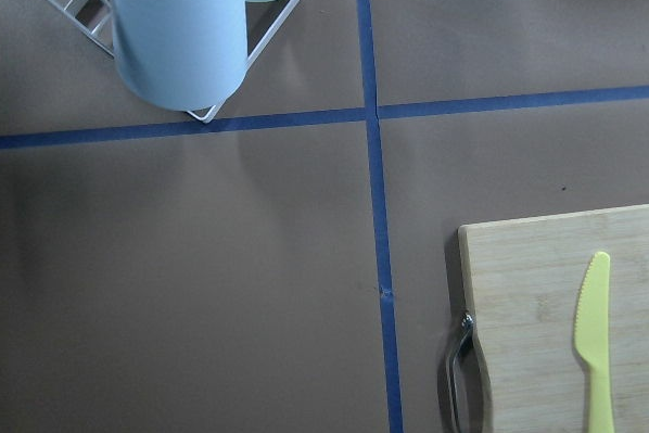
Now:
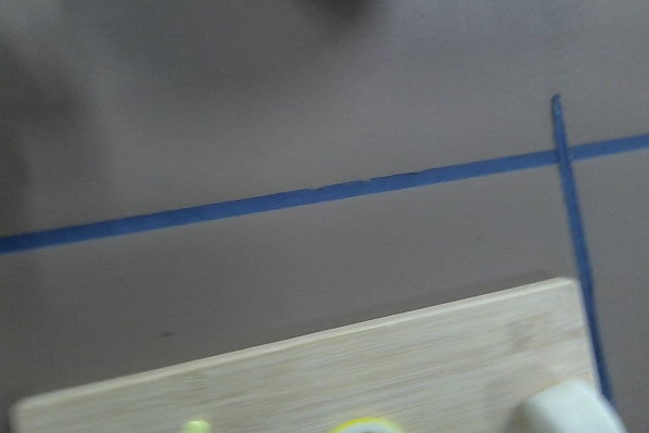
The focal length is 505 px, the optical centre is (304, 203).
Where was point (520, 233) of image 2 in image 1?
out of view
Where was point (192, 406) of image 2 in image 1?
[597, 241]
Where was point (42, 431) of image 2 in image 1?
[485, 246]
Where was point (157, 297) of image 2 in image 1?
[560, 159]
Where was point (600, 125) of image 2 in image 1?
out of view
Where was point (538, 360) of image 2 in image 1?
out of view
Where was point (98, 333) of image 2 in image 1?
[514, 182]
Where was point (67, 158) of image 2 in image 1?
[495, 44]
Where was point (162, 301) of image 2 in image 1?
[563, 162]
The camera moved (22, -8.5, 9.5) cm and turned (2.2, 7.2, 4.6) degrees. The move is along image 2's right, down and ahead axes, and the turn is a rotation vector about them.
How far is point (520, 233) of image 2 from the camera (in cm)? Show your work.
Match in image 1: out of view, so can't triangulate
Estimated depth ≈ 32.2 cm
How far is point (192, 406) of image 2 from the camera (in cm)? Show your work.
Match in image 1: (597, 241)
Lens distortion: small
Corrected for the turn = (597, 241) rotated by (-2.2, -7.2, -4.6) degrees = (521, 238)
Shift in x = 521 - 192 = 329 px
Pixels from centre = 521 - 304 = 217 px
Depth = (focal length * move right - pixels from centre * move ahead) / shift = (505 * 22 - 217 * 9.5) / 329 = (11110 - 2061.5) / 329 = 9048.5 / 329 = 27.5 cm
